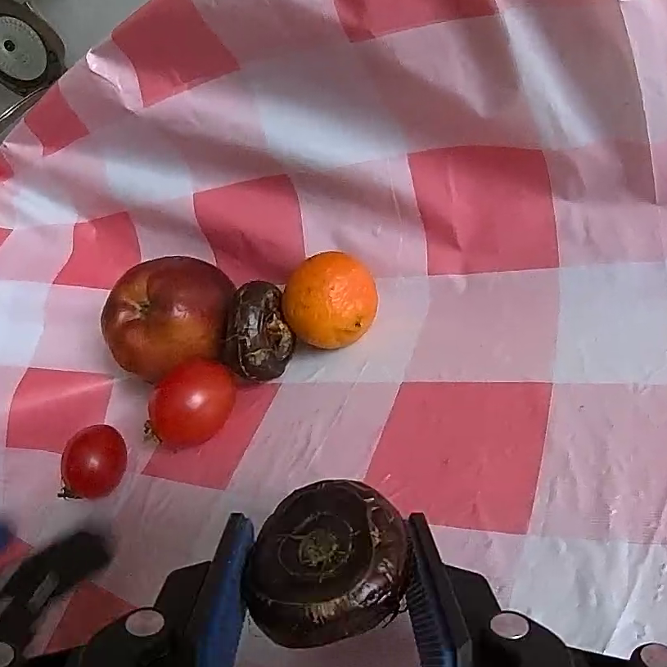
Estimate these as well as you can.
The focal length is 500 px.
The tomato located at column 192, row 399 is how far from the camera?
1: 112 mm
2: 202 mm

2

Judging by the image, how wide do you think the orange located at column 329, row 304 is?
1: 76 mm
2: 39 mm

2

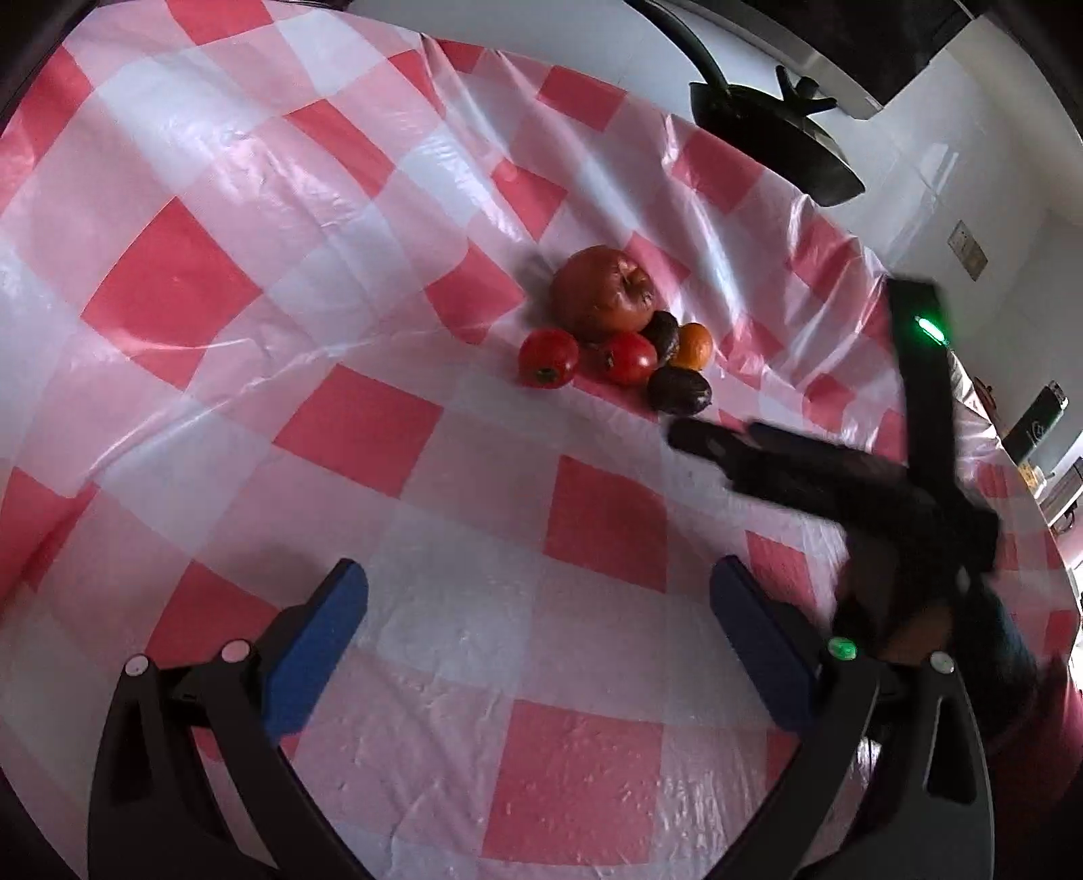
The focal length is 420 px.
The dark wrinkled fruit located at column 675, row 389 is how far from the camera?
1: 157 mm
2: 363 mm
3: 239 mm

3

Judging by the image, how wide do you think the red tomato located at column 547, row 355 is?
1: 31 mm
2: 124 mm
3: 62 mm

1

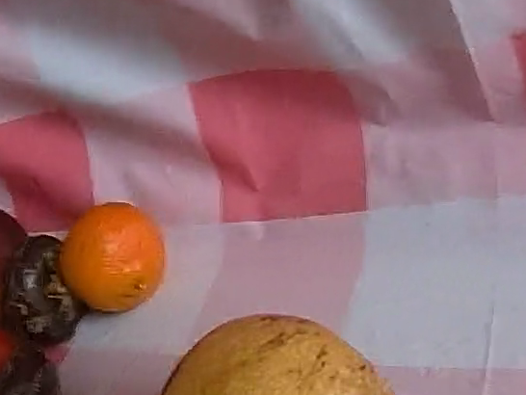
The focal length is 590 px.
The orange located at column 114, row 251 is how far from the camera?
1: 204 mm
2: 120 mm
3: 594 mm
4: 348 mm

1

